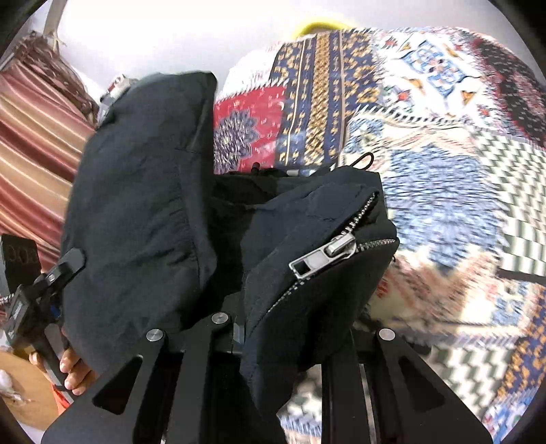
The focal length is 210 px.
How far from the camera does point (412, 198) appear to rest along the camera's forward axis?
0.444 ft

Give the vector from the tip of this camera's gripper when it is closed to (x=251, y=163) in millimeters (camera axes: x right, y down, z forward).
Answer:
(-21, -119, 142)

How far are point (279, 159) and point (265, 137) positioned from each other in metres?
0.043

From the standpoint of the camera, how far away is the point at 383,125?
0.188 m

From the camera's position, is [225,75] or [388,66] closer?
[388,66]

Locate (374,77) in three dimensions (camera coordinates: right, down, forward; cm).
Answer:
(14.9, -20.3, 20.7)

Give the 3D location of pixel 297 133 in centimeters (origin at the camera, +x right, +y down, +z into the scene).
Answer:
(3.9, -11.7, 25.0)

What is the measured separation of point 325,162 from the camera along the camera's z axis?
0.214m

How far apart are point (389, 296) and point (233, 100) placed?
34.6cm

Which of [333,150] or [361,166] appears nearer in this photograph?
[361,166]

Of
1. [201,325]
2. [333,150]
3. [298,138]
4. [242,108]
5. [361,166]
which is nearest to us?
[201,325]

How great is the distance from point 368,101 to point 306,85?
0.102 metres

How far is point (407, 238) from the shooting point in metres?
0.126

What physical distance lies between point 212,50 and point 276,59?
100.5 cm

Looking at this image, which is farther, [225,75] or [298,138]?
[225,75]

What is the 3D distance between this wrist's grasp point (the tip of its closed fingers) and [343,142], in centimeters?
16.8

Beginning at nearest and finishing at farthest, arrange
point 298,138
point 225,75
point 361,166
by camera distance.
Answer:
point 361,166
point 298,138
point 225,75

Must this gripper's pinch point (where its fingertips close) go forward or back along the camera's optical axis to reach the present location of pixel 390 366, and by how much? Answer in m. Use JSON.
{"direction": "back", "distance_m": 0.081}

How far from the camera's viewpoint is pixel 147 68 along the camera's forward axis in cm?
100.2

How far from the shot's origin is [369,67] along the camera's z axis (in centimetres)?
21.6

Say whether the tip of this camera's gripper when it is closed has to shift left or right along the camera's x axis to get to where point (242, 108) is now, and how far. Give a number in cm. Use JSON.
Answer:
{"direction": "left", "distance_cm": 3.8}

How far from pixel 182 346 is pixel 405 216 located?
0.525ft

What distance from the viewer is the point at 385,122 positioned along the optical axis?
0.617 feet

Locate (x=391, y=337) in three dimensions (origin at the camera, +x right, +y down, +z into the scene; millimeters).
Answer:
(47, 42, 61)

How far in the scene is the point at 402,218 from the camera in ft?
0.440

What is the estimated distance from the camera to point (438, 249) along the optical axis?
108mm

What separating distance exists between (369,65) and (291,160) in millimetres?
202
